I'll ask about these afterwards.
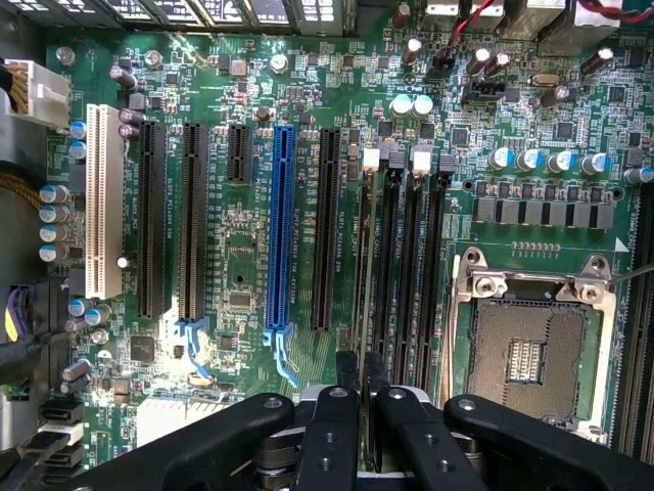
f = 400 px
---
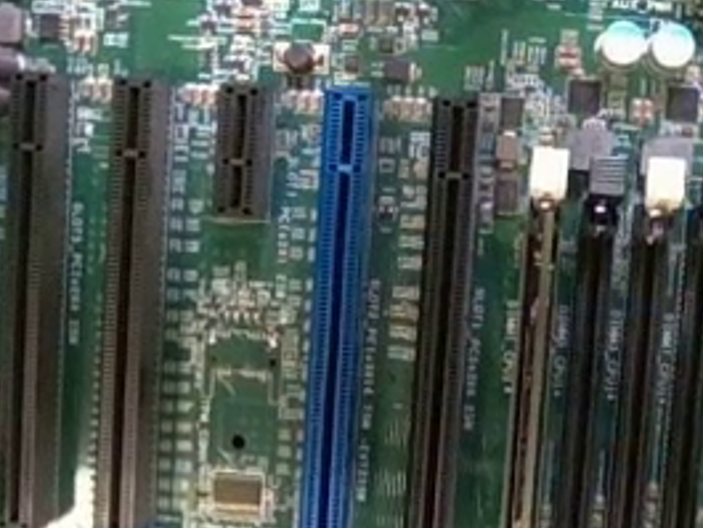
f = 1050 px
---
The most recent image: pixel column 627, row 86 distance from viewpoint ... 200 mm
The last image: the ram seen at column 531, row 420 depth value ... 199 mm
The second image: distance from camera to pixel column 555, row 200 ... 189 mm
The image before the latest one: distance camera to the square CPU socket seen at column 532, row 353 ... 185 mm
